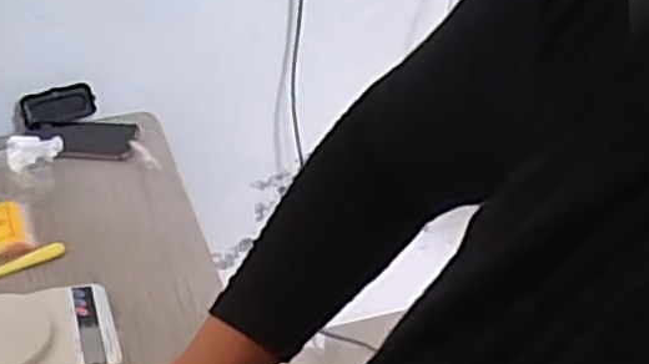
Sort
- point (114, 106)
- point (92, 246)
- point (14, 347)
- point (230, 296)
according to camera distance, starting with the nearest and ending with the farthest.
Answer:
point (230, 296) < point (14, 347) < point (92, 246) < point (114, 106)

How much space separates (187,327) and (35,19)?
55.3 centimetres

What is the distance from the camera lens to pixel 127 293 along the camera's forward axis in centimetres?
87.3

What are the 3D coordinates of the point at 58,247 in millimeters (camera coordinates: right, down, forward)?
(-326, 79, 922)

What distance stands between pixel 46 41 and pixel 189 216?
374 millimetres

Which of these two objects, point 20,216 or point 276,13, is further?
point 276,13

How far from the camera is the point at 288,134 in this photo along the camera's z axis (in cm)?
142.8

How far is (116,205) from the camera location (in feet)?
3.28

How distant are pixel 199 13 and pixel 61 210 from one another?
1.589ft

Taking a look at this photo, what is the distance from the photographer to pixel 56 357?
76.6 centimetres

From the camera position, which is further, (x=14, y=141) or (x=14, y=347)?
(x=14, y=141)

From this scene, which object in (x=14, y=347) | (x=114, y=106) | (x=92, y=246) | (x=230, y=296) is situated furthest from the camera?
(x=114, y=106)

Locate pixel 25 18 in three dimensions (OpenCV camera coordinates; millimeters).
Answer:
(-430, -238, 1101)

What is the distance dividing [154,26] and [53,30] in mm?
225

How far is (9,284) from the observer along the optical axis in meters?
0.86

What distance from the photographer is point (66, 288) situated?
85.3cm

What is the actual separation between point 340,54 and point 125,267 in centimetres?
66.0

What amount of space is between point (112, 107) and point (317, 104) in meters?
0.36

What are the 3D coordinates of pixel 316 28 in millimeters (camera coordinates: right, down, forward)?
(-19, -260, 1382)

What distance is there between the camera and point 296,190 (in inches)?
21.09

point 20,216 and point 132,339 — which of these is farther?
point 20,216

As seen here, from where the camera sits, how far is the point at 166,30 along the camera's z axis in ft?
4.37

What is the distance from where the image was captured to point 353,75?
1.44 meters
